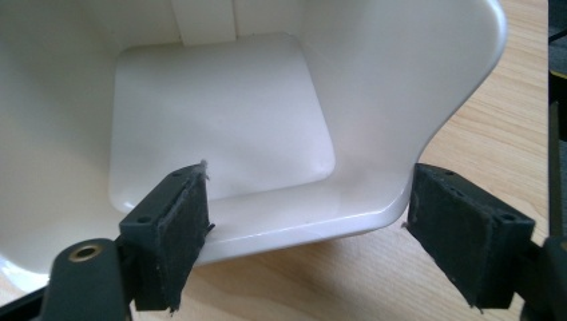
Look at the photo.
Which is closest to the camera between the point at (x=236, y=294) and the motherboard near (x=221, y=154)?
This photo doesn't show any motherboard.
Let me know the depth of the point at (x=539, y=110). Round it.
around 0.20 meters
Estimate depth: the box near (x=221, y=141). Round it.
around 0.18 meters
